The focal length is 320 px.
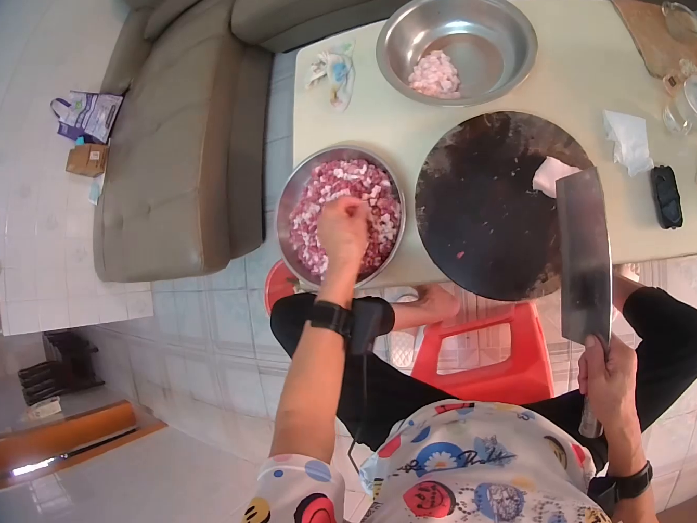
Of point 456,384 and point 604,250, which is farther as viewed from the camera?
point 456,384

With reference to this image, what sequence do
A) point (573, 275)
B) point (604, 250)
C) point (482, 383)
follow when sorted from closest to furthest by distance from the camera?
1. point (604, 250)
2. point (573, 275)
3. point (482, 383)

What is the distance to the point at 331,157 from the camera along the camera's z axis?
605 mm

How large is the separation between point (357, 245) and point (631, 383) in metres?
0.394

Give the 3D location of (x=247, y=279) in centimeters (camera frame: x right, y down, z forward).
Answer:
(-43.9, 7.6, 134.1)

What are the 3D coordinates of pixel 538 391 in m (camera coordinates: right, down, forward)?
(0.312, 0.225, 0.439)

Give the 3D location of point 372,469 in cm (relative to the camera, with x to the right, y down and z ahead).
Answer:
(2.3, 31.1, 40.7)

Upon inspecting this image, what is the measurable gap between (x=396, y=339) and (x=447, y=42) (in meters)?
0.884

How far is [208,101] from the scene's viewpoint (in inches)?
36.60

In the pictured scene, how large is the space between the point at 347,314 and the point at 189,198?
0.770 meters

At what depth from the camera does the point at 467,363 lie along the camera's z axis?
0.964 metres

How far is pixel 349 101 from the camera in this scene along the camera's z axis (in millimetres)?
616

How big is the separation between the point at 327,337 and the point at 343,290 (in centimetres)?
7.0

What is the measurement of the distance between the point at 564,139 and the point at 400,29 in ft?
1.199

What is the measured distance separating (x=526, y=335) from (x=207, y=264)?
91.2cm

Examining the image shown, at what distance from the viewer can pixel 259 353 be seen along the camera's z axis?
4.349 feet

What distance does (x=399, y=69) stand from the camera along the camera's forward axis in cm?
52.7

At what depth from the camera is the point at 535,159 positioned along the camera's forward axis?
1.406 ft

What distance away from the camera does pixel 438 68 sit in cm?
50.3

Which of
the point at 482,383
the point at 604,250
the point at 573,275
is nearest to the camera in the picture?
the point at 604,250

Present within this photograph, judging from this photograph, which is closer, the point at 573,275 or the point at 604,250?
the point at 604,250

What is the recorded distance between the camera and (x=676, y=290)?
0.637 m
